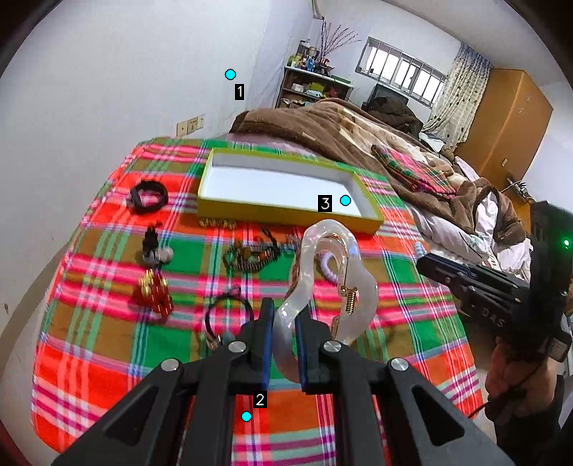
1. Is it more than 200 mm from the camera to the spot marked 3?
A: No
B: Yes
B
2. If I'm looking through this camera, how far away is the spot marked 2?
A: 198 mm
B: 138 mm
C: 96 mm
B
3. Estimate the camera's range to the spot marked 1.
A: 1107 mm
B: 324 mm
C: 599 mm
A
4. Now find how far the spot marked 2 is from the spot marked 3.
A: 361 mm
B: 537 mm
A
